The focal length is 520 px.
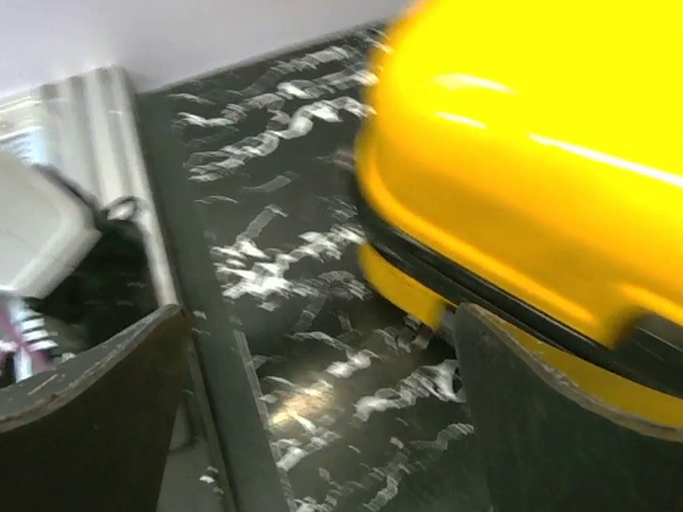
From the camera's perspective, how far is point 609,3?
22.8cm

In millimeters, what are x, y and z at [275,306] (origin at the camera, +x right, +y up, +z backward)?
(-53, -40, -413)

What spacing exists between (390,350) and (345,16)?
398mm

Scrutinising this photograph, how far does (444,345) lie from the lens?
1.294 feet

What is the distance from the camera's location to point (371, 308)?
1.346 ft

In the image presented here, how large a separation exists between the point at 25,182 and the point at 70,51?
356 mm

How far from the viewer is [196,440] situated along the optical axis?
0.364 meters

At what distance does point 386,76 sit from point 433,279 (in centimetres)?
10.9

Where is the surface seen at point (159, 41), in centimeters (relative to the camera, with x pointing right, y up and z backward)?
(-19.5, 23.0, -54.2)

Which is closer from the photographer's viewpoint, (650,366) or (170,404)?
(170,404)

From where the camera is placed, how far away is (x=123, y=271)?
0.303m

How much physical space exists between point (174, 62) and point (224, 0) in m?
0.088

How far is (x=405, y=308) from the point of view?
35.3cm

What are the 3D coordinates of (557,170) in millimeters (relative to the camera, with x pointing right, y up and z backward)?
(83, 33, -200)

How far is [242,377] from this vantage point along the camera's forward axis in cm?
38.9

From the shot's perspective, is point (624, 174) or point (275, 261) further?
point (275, 261)

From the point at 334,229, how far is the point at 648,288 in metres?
0.275

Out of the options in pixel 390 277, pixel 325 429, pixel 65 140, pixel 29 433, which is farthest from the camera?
pixel 65 140

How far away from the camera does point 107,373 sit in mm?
93

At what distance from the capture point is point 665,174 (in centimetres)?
18.9

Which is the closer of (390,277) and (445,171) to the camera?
(445,171)

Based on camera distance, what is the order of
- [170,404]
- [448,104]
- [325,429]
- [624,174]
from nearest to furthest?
[170,404], [624,174], [448,104], [325,429]

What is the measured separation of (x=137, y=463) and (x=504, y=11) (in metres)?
0.226
